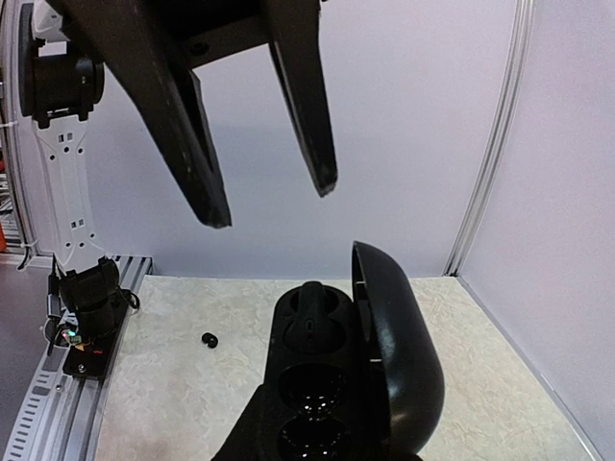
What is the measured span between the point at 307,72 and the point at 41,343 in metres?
0.567

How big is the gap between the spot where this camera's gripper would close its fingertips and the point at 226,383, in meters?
0.376

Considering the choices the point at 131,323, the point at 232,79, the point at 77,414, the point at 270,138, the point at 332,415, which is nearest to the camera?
the point at 332,415

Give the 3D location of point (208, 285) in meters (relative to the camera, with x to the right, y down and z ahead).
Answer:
(-0.192, 0.107, 0.600)

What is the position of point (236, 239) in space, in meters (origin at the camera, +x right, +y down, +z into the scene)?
(-0.148, 0.021, 0.664)

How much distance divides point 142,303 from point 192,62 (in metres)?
0.511

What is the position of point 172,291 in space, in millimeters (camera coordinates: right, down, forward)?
(-252, 115, 564)

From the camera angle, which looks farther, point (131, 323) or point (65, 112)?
point (131, 323)

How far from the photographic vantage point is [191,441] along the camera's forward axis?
323mm

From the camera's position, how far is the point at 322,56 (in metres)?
0.522

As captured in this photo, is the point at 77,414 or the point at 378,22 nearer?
the point at 77,414

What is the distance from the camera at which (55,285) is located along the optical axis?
0.335m

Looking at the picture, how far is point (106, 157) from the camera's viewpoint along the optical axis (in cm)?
53.8

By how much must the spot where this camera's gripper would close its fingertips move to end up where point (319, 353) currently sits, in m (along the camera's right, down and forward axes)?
(0.001, -0.022, -0.017)

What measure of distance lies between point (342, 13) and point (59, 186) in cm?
51.1

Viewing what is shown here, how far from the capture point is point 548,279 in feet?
1.677

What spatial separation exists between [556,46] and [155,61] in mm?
730

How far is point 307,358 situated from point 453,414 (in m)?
0.461

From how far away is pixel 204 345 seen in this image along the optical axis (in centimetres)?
46.8

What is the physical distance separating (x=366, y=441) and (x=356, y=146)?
0.595 m

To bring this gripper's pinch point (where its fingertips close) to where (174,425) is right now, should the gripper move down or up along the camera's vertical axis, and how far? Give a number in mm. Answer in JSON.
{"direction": "down", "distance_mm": 193}

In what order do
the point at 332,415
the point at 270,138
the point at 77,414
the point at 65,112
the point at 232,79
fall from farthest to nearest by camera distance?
the point at 270,138 → the point at 232,79 → the point at 77,414 → the point at 65,112 → the point at 332,415

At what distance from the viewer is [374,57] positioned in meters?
0.534

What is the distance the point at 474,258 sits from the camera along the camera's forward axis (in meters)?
0.737

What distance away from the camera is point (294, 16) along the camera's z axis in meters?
0.064

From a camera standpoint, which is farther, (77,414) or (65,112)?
(77,414)

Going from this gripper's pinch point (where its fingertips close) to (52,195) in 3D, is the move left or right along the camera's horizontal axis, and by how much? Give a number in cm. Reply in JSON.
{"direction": "left", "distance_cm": 28.8}
